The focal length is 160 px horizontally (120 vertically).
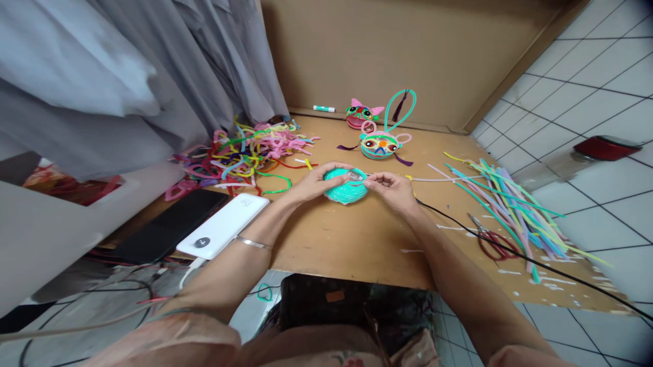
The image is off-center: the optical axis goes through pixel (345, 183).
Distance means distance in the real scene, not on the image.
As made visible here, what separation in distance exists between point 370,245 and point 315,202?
163 mm

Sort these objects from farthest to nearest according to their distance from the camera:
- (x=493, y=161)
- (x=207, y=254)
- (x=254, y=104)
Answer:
1. (x=493, y=161)
2. (x=254, y=104)
3. (x=207, y=254)

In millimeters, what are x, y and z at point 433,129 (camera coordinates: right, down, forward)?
(402, -328, 725)

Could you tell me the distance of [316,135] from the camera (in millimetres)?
590

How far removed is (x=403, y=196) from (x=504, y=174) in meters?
0.406

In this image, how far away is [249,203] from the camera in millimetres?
314

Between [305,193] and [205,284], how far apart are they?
0.626 feet

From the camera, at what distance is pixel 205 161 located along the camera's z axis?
14.14 inches

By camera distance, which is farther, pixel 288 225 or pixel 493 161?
pixel 493 161

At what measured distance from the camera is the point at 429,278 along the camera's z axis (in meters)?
0.262

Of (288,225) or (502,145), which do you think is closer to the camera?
(288,225)

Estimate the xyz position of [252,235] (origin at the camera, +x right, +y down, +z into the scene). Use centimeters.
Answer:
(-13.8, 10.3, 23.9)

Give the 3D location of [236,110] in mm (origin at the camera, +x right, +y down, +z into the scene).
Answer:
(-322, -288, 475)

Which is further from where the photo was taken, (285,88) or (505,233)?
(285,88)

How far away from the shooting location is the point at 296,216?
33.1cm

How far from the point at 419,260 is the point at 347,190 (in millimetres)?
209

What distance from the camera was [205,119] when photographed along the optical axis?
13.79 inches

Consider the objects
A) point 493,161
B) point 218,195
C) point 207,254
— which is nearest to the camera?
point 207,254

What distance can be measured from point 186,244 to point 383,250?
323 mm

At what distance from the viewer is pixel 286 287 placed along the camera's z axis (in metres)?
0.374

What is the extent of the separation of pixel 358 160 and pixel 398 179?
0.255 metres

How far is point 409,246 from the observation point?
0.997 feet

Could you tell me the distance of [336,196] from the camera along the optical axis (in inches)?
12.21
